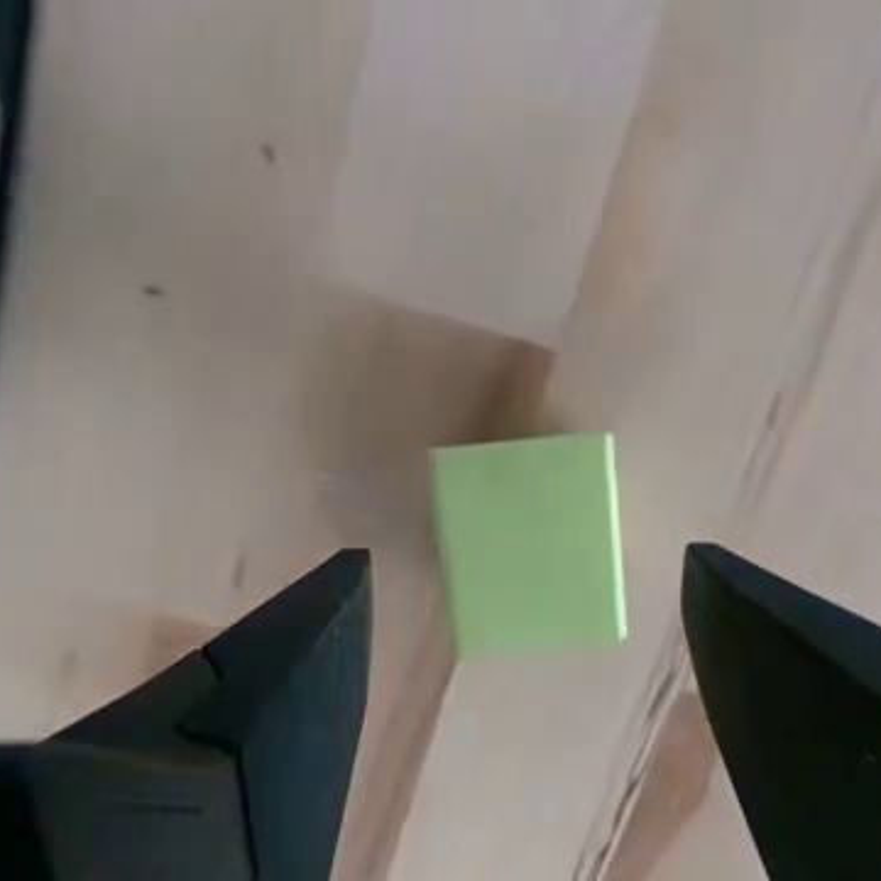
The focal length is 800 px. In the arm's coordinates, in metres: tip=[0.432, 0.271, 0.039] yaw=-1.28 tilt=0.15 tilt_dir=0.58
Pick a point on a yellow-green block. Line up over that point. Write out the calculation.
Yellow-green block: pixel (524, 490)
Going straight down, the gripper lands at: (532, 530)
Gap right in the picture: about -0.001 m
Gap up in the picture: about 0.007 m
Picture right, in the arm's axes = (cos(yaw), sin(yaw)) = (cos(-1.28), sin(-1.28)) = (0.287, -0.958)
Picture up, in the arm's axes = (-sin(yaw), cos(yaw)) = (0.958, 0.287)
Move = gap right * picture right + gap up * picture up = -0.001 * (0.287, -0.958) + 0.007 * (0.958, 0.287) = (0.006, 0.003) m
New position = tip + move = (0.432, 0.271) + (0.006, 0.003) = (0.438, 0.274) m
Length of the move = sqrt(0.006^2 + 0.003^2) = 0.007 m
Lined up already (within 0.02 m)? 0.007 < 0.02, so yes
